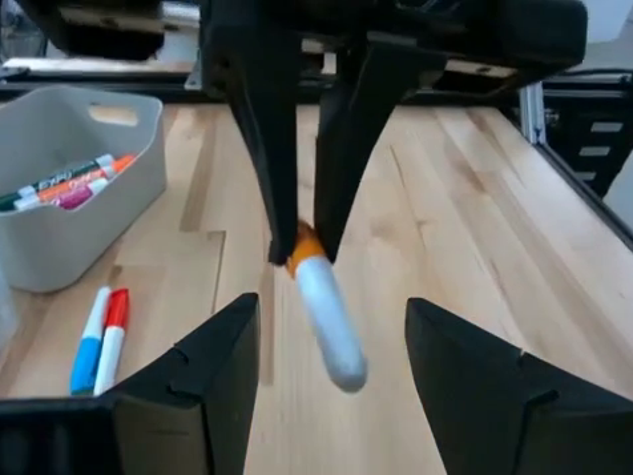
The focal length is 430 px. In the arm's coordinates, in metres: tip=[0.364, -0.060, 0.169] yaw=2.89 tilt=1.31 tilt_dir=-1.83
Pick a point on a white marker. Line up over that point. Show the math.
White marker: at (309, 264)
Going straight down, the gripper lands at: (335, 337)
Error right in the picture ≈ -0.007 m
Error up in the picture ≈ 0.032 m
Picture right, in the arm's axes = (cos(yaw), sin(yaw)) = (cos(2.89), sin(2.89)) = (-0.969, 0.249)
Picture up, in the arm's axes = (-sin(yaw), cos(yaw)) = (-0.249, -0.969)
Move = error right × picture right + error up × picture up = -0.007 × (-0.969, 0.249) + 0.032 × (-0.249, -0.969) = (-0.001, -0.033) m
New position = tip + move = (0.364, -0.060) + (-0.001, -0.033) = (0.363, -0.093) m
Distance to move = √((-0.001)² + (-0.033)²) = 0.033 m
Lined up before the move (within 0.02 m)? 0.033 ≥ 0.02, so no
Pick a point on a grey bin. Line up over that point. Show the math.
Grey bin: at (43, 135)
Going straight down, the gripper lands at: (335, 337)
Error right in the picture ≈ -0.264 m
Error up in the picture ≈ 0.330 m
Picture right, in the arm's axes = (cos(yaw), sin(yaw)) = (cos(2.89), sin(2.89)) = (-0.969, 0.249)
Picture up, in the arm's axes = (-sin(yaw), cos(yaw)) = (-0.249, -0.969)
Move = error right × picture right + error up × picture up = -0.264 × (-0.969, 0.249) + 0.330 × (-0.249, -0.969) = (0.174, -0.386) m
New position = tip + move = (0.364, -0.060) + (0.174, -0.386) = (0.538, -0.446) m
Distance to move = √(0.174² + (-0.386)²) = 0.423 m
Lined up before the move (within 0.02 m)? 0.423 ≥ 0.02, so no
